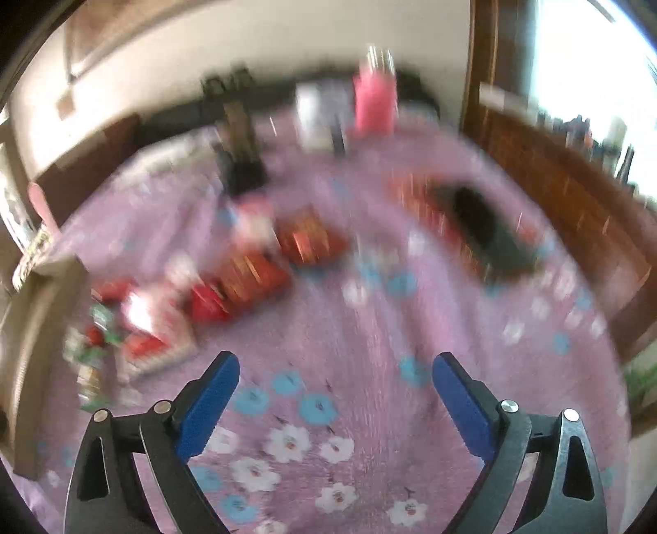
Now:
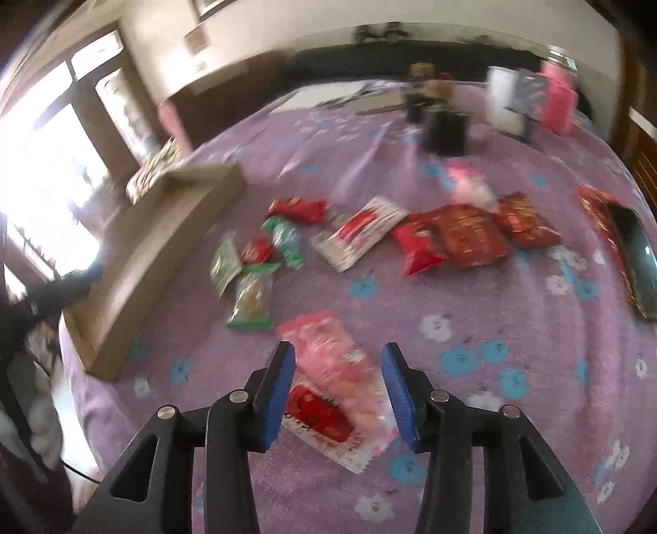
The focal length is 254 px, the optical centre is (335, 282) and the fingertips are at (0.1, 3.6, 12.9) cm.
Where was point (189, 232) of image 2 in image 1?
[50, 329]
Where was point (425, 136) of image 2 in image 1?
[221, 183]
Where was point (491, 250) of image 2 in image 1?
[266, 285]
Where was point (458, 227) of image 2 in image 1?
[236, 272]
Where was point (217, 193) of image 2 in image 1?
[62, 288]
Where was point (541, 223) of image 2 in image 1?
[328, 235]
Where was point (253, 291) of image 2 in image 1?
[91, 375]
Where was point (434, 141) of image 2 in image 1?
[229, 186]
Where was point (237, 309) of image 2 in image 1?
[86, 393]
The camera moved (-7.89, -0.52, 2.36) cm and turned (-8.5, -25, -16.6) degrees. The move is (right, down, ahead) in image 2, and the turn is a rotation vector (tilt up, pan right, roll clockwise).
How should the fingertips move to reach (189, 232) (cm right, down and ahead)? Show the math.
Match in image 1: (50, 329)
Lens distortion: too large to triangulate
Depth ≈ 23.7 cm
Right of the camera ≈ -15.7 cm
Down from the camera ≈ -5.4 cm
Offset = (right, down, depth) − fingertips = (-15.7, -5.4, 23.7) − (0.1, 3.6, 12.9) = (-15.8, -9.0, 10.8) cm
Would closing now pinch that exact spot? no
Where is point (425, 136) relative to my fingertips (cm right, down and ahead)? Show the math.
Match in image 1: (221, 183)
Lens distortion: too large to triangulate
Depth ≈ 25.3 cm
Right of the camera ≈ 10.8 cm
Down from the camera ≈ -17.6 cm
Offset = (right, down, depth) − fingertips = (10.8, -17.6, 25.3) − (0.1, 3.6, 12.9) = (10.7, -21.2, 12.4) cm
Would closing now pinch that exact spot? no
